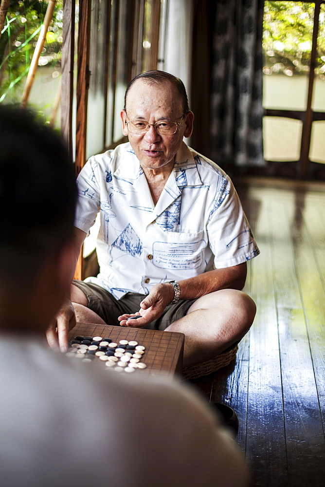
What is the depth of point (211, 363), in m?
1.937
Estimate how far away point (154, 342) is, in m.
1.350
